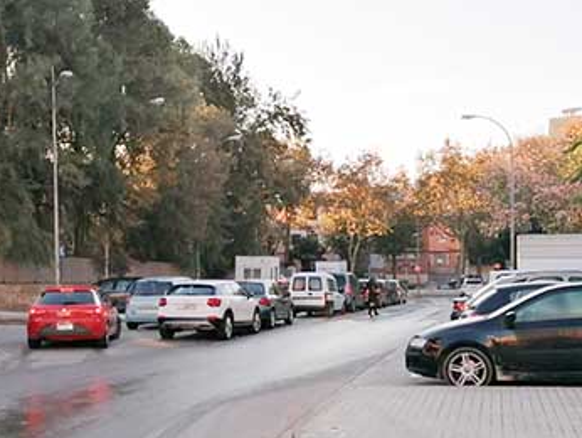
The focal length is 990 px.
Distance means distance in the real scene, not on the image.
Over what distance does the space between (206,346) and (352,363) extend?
5518 millimetres

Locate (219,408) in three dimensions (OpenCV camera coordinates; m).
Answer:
(-0.91, 2.42, 12.56)

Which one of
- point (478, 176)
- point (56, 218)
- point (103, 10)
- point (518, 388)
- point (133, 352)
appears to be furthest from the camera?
point (478, 176)

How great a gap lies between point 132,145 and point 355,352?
95.0ft

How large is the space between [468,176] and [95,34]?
36.8m

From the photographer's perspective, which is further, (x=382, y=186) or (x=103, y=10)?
(x=382, y=186)

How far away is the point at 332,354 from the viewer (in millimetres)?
21098

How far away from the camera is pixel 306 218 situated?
7868 cm

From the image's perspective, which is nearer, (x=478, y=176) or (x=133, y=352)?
(x=133, y=352)

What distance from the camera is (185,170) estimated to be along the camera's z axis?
5063cm

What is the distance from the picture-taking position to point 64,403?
12.9m

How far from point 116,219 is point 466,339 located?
33.6 m

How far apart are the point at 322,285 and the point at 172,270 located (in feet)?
49.5

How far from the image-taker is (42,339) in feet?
74.4

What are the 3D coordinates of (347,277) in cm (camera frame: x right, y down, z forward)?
(261, 272, 4648)

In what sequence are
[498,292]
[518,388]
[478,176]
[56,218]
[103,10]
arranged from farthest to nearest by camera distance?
[478,176], [103,10], [56,218], [498,292], [518,388]

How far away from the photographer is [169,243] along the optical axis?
5163cm

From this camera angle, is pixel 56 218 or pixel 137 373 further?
pixel 56 218

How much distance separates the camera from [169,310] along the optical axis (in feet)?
84.3

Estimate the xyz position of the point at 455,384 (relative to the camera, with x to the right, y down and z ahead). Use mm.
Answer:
(2333, 2365, 14201)

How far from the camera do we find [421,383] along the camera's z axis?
14.7 metres

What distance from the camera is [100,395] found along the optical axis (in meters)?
13.9

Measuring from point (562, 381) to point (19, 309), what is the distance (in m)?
32.8
